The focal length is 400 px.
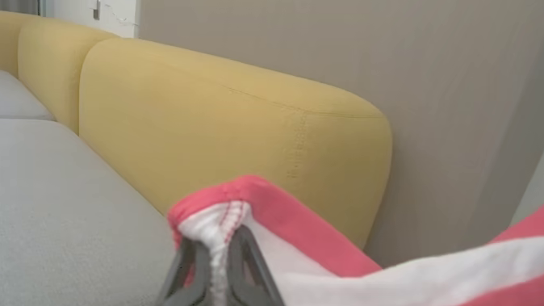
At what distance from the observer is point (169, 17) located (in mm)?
1560

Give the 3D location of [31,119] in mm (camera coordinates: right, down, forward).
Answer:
(-898, -134, 1391)

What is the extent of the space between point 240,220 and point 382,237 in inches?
33.00

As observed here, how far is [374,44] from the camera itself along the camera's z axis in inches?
35.46

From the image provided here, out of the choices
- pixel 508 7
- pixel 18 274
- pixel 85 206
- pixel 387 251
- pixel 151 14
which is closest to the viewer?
pixel 18 274

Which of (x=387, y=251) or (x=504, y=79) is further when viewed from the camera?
(x=387, y=251)

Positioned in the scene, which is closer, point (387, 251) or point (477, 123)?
point (477, 123)

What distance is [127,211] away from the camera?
2.689 feet

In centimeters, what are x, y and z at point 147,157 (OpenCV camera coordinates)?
(-32.4, 0.9, 100.3)

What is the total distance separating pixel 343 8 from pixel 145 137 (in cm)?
56.2

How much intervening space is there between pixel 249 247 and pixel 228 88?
2.437ft

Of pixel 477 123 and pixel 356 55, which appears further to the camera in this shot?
pixel 356 55

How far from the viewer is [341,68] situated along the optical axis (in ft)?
3.176

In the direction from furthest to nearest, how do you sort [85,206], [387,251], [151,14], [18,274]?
[151,14] > [387,251] > [85,206] > [18,274]

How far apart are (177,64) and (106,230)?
0.465 meters

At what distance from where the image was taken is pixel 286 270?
4.24 inches

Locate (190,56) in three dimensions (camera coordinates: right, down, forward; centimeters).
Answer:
(-21.2, -24.8, 104.2)

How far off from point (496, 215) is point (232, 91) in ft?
1.909

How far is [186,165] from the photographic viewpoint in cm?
86.1

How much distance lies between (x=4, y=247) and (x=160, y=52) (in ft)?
2.323

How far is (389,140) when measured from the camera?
2.613ft

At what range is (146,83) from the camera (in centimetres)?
102.3

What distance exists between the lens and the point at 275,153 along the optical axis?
0.675 meters
